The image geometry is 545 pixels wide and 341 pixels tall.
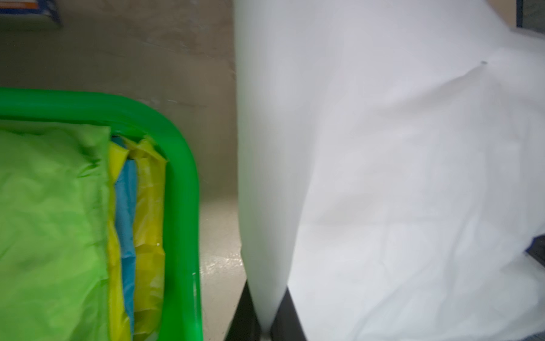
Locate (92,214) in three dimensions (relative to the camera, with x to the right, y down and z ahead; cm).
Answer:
(-13.6, 3.1, 15.3)

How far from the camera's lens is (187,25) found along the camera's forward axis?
0.758 ft

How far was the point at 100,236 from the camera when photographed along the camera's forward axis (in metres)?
0.158

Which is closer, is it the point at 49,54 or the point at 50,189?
the point at 50,189

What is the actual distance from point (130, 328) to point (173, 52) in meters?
0.269

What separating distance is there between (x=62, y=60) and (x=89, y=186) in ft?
0.481

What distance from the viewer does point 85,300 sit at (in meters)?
0.157

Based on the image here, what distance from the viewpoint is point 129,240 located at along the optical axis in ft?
0.607

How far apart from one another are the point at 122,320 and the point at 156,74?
0.754 ft

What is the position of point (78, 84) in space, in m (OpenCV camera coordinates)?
(-0.201, -0.084, 0.207)

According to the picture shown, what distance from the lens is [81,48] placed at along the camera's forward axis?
0.204 m

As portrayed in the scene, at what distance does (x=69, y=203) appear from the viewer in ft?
0.475

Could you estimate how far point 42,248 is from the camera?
143 mm

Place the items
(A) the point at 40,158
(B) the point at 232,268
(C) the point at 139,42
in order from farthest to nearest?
(B) the point at 232,268, (C) the point at 139,42, (A) the point at 40,158

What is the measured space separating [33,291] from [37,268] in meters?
0.016

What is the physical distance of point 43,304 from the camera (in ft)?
0.483

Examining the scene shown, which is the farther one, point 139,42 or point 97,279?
point 139,42
